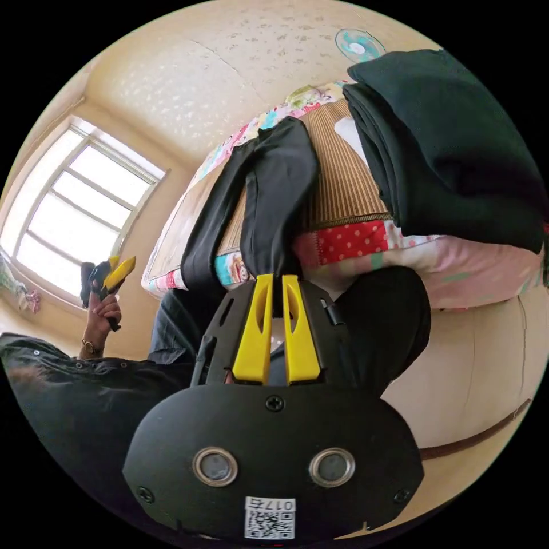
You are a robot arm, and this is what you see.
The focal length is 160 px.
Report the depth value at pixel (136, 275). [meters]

1.263 m

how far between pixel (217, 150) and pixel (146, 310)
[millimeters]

1731 mm

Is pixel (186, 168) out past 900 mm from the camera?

yes

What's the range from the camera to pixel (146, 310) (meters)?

1.347 m

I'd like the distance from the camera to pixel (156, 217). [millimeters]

1380 mm

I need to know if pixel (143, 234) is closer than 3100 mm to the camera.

yes

